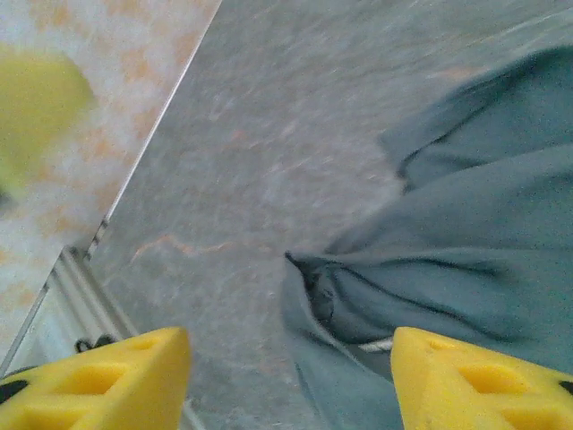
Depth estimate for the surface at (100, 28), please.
49 cm
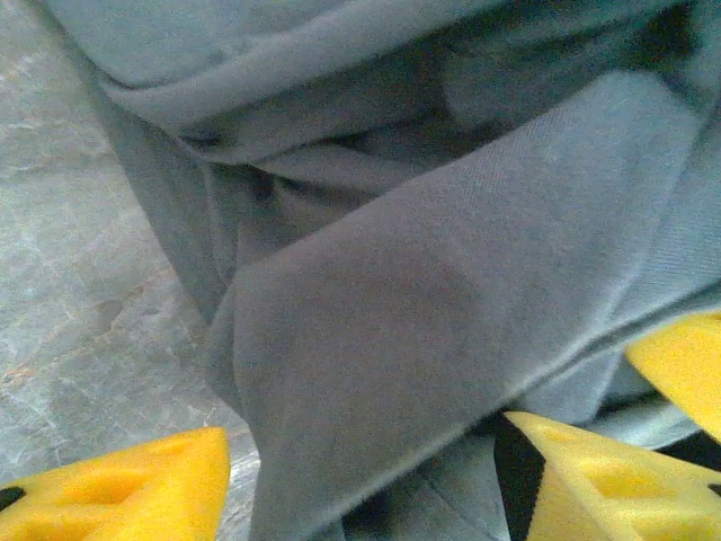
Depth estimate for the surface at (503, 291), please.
9 cm
